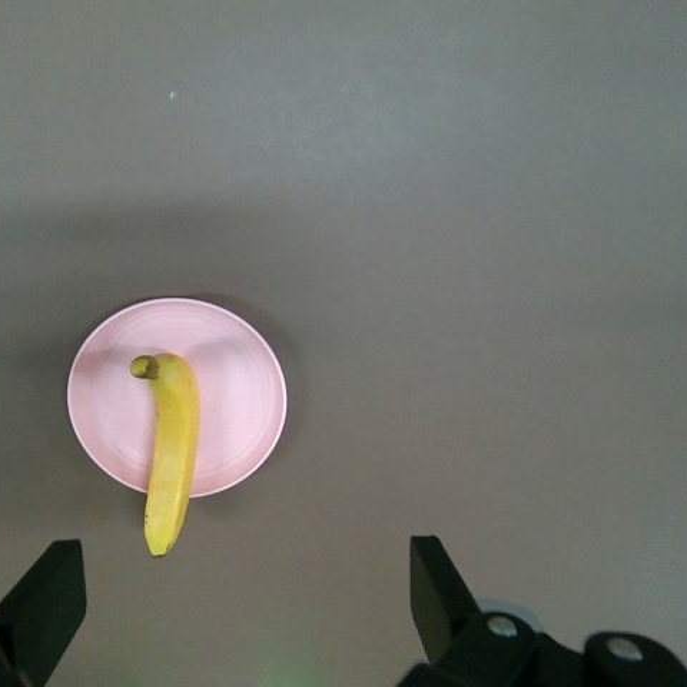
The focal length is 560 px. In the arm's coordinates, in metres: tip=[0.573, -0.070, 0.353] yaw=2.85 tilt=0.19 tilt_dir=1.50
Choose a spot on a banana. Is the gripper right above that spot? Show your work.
Banana: at (171, 375)
Where the gripper would land: (251, 296)
Gap right in the picture ≈ -0.067 m
Gap up in the picture ≈ -0.052 m
Picture right, in the arm's axes = (cos(yaw), sin(yaw)) = (cos(2.85), sin(2.85)) = (-0.958, 0.287)
Picture up, in the arm's axes = (-sin(yaw), cos(yaw)) = (-0.287, -0.958)
Move = gap right × picture right + gap up × picture up = -0.067 × (-0.958, 0.287) + (-0.052) × (-0.287, -0.958) = (0.079, 0.031) m
Goal = tip + move = (0.573, -0.070) + (0.079, 0.031) = (0.652, -0.039) m
Length of the move = √(0.079² + 0.031²) = 0.085 m
Lined up (within 0.02 m)? 0.085 ≥ 0.02, so no
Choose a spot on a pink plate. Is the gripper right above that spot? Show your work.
Pink plate: at (238, 368)
Where the gripper would land: (251, 296)
Gap right in the picture ≈ -0.013 m
Gap up in the picture ≈ -0.064 m
Picture right, in the arm's axes = (cos(yaw), sin(yaw)) = (cos(2.85), sin(2.85)) = (-0.958, 0.287)
Picture up, in the arm's axes = (-sin(yaw), cos(yaw)) = (-0.287, -0.958)
Move = gap right × picture right + gap up × picture up = -0.013 × (-0.958, 0.287) + (-0.064) × (-0.287, -0.958) = (0.031, 0.058) m
Goal = tip + move = (0.573, -0.070) + (0.031, 0.058) = (0.604, -0.012) m
Length of the move = √(0.031² + 0.058²) = 0.066 m
Lined up (within 0.02 m)? 0.066 ≥ 0.02, so no
